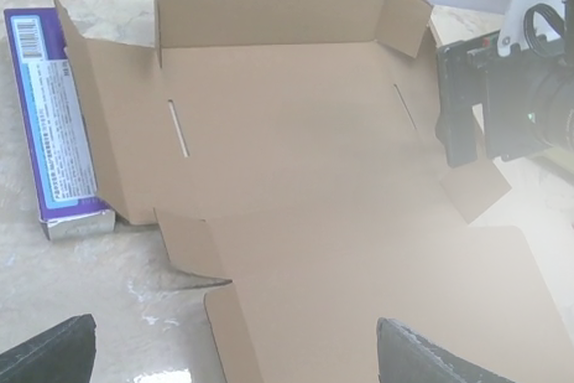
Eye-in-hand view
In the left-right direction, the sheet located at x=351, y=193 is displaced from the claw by 0.097 metres right.
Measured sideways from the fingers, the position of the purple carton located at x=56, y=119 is 0.140 metres left.
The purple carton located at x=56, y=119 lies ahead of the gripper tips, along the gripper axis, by 0.224 metres.
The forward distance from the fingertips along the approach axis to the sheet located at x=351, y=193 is 0.263 metres.
